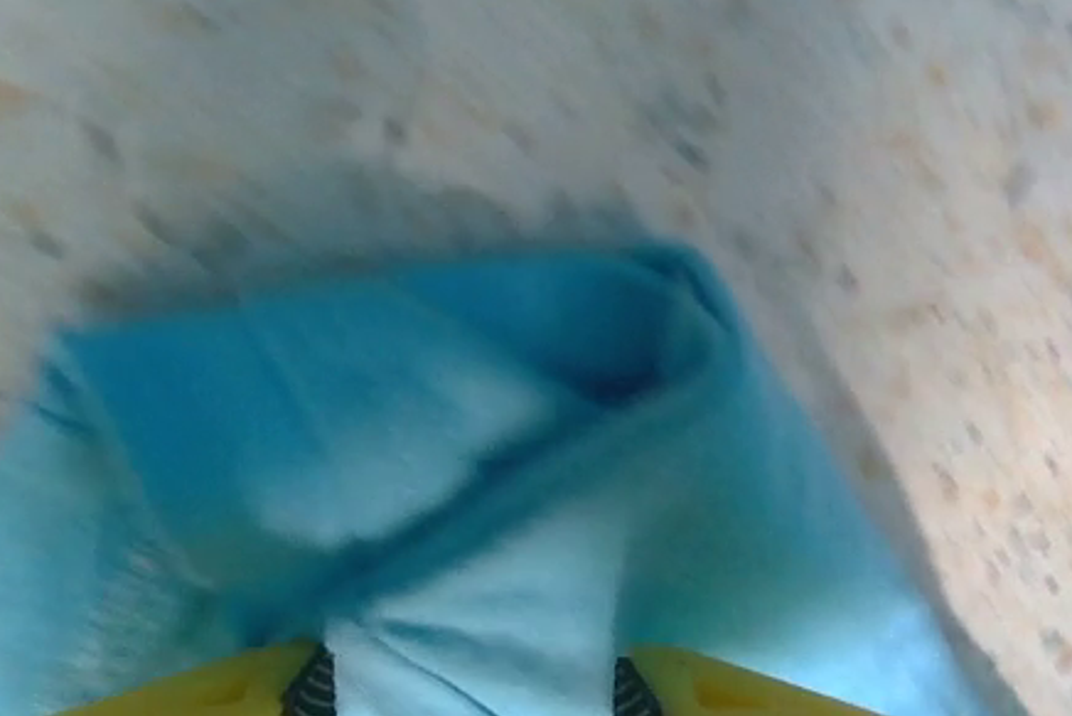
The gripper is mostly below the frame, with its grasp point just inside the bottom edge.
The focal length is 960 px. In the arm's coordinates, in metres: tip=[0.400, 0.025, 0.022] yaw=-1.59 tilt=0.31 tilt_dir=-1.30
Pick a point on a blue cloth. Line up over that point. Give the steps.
Blue cloth: at (492, 476)
Going straight down, the gripper lands at: (448, 640)
Error right in the picture: about 0.004 m
Error up in the picture: about 0.019 m
Picture right, in the arm's axes = (cos(yaw), sin(yaw)) = (cos(-1.59), sin(-1.59)) = (-0.019, -1.000)
Picture up, in the arm's axes = (-sin(yaw), cos(yaw)) = (1.000, -0.019)
Move = error right * picture right + error up * picture up = 0.004 * (-0.019, -1.000) + 0.019 * (1.000, -0.019) = (0.019, -0.004) m
New position = tip + move = (0.400, 0.025) + (0.019, -0.004) = (0.419, 0.021) m
Distance to move = sqrt(0.019^2 + (-0.004)^2) = 0.019 m
Already lined up (within 0.02 m)? 0.019 < 0.02, so yes
